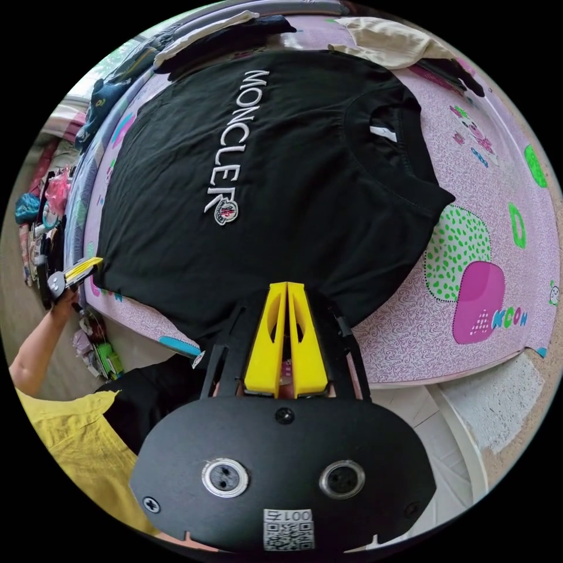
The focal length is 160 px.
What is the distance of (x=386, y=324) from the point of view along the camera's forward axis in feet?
0.600

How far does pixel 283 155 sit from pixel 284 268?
5.80 inches

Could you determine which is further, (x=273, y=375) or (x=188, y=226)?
(x=188, y=226)

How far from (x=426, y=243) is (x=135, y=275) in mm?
482

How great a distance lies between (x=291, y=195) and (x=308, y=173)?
0.036 meters

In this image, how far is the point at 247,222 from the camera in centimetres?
19.7

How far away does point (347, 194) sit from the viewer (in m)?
0.169

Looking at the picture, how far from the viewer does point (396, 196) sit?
0.485 ft

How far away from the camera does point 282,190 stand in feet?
0.594

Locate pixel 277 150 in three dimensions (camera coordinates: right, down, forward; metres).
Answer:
(-0.008, -0.177, 0.171)

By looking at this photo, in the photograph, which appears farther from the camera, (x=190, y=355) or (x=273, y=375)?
(x=190, y=355)

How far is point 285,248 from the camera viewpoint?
19.4cm

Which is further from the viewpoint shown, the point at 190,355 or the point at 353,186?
the point at 190,355

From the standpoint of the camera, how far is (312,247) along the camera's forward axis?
0.613 feet

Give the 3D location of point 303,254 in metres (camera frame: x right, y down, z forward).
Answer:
(0.024, -0.038, 0.190)

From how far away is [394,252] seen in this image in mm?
158

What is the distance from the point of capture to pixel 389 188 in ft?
0.491

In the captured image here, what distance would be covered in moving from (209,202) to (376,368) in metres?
0.330

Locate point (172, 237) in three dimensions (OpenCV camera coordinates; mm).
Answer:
(-178, -80, 224)

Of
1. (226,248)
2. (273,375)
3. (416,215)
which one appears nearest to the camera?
(273,375)

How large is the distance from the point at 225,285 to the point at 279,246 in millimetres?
89

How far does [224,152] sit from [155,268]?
221mm

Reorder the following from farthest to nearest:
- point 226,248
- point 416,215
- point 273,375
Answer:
point 226,248 → point 416,215 → point 273,375
